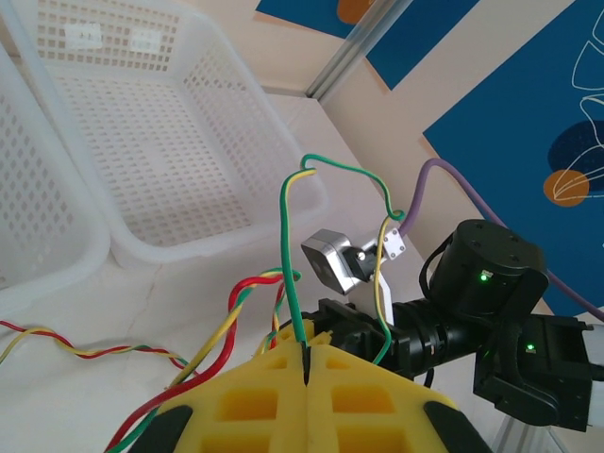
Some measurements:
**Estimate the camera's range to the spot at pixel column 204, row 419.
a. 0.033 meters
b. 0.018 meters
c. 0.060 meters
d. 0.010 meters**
c

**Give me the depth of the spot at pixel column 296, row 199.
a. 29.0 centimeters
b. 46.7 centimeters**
b

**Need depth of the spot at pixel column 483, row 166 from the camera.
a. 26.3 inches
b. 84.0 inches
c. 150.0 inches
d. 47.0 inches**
a

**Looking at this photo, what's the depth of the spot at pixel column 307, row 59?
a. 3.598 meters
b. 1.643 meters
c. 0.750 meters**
c

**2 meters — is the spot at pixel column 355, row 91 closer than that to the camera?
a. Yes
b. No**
a

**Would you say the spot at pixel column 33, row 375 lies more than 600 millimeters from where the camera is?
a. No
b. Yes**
a

